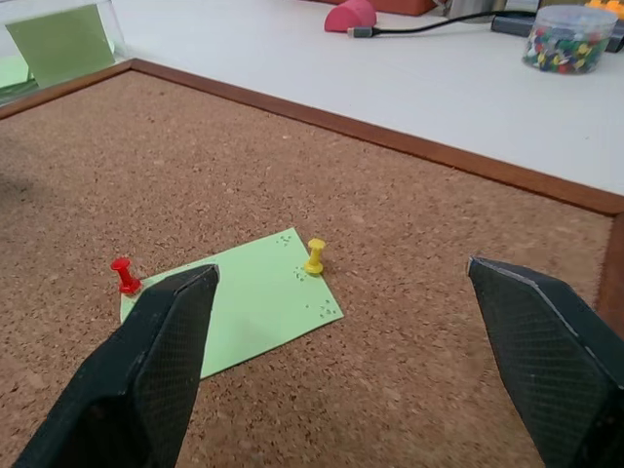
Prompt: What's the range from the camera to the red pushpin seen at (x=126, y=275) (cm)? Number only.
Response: 14.3

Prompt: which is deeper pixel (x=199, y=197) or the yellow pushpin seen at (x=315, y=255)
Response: pixel (x=199, y=197)

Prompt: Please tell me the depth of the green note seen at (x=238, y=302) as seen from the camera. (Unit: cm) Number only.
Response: 14.3

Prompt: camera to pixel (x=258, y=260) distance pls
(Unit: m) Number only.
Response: 0.158

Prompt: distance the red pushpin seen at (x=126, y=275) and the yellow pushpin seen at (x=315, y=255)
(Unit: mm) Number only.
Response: 71

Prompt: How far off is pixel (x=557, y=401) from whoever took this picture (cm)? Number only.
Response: 6.7

